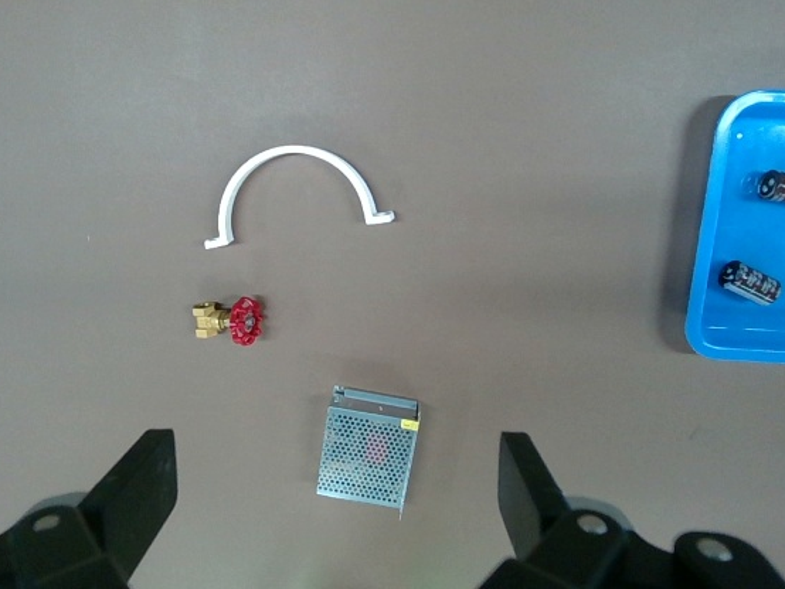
**Question:** Compute the left/right, up/down and forward/back components of the move to the white curved clip, in the hand frame.
A: 0.5 in right, 2.6 in up, 15.7 in forward
B: 0.5 in right, 2.6 in down, 15.7 in forward
**Answer:** A

**Question:** Determine how far the end effector tips are from the red-handled brass valve.
A: 16.8 in
B: 78.3 in
C: 28.0 in
D: 46.8 in
**Answer:** A

